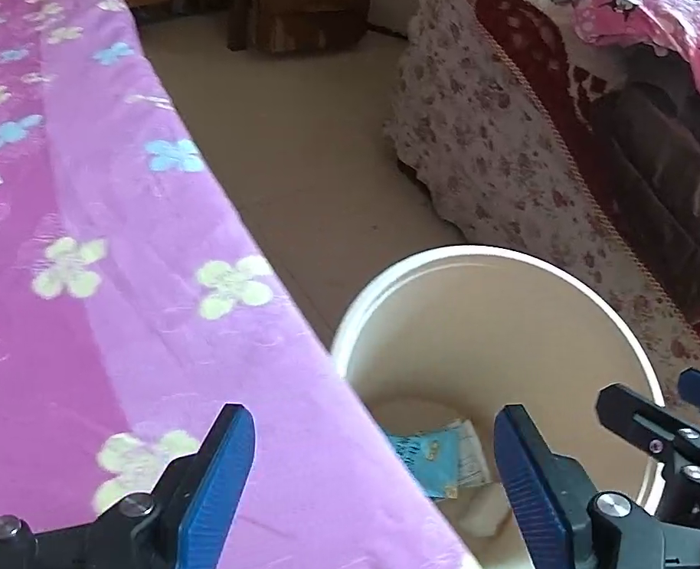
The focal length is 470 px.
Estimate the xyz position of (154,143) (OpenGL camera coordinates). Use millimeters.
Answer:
(-116, 83, -253)

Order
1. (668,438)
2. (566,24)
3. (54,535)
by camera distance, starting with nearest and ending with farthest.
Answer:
(54,535) → (668,438) → (566,24)

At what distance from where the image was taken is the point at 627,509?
0.067 meters

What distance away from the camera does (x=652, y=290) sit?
49.6 cm

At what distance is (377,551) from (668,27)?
536 millimetres

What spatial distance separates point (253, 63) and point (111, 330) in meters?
1.199

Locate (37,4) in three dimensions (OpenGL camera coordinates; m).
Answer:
(-0.367, 0.326, -0.384)

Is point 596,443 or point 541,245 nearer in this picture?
point 596,443

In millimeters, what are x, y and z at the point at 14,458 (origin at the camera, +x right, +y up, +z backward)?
(-127, -64, -135)

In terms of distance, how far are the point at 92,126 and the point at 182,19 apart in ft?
4.550

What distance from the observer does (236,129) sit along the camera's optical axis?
3.227ft

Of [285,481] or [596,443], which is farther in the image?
[596,443]

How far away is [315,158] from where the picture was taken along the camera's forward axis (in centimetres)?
96.2

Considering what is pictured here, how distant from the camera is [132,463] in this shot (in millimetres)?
147

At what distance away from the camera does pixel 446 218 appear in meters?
0.887

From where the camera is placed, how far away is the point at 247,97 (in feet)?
3.518

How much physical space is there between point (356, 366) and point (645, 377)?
229 mm

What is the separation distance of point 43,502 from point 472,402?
0.432 m

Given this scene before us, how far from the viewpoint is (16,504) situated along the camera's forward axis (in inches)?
4.92

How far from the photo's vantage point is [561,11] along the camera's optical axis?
19.56 inches

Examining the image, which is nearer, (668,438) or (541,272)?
(668,438)

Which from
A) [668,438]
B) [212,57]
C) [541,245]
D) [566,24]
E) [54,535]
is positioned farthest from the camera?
[212,57]

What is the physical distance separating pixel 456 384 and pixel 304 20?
3.645ft
